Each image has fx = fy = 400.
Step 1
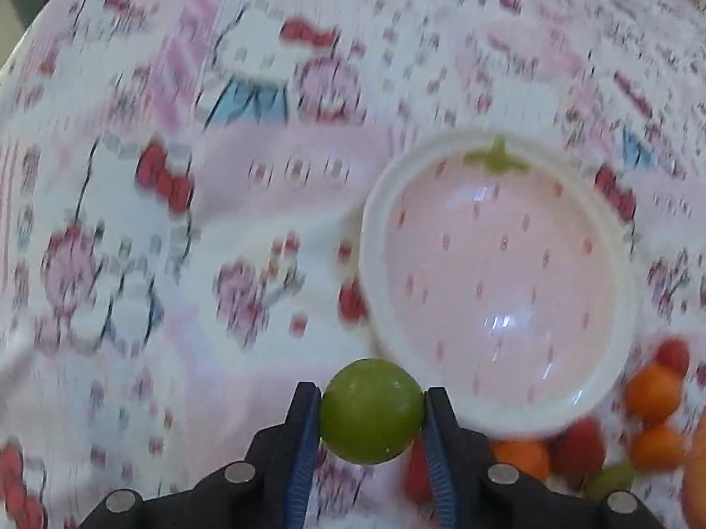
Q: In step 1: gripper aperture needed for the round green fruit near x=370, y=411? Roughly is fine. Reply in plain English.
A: 0.03 m wide.
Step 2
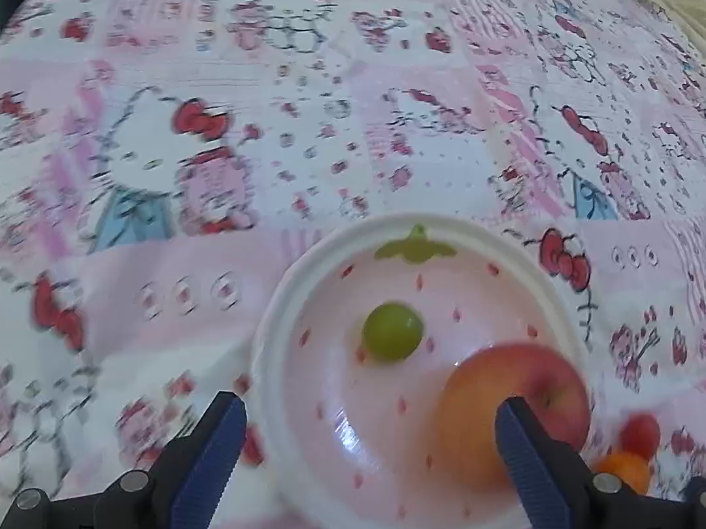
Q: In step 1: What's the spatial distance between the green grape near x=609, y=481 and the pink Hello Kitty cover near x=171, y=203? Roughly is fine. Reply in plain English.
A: About 0.31 m apart.
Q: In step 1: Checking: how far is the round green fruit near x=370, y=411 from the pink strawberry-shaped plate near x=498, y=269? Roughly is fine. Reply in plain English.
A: Around 0.17 m, point to point.
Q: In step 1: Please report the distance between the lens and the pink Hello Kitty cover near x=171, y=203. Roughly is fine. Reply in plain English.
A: Its depth is about 0.21 m.
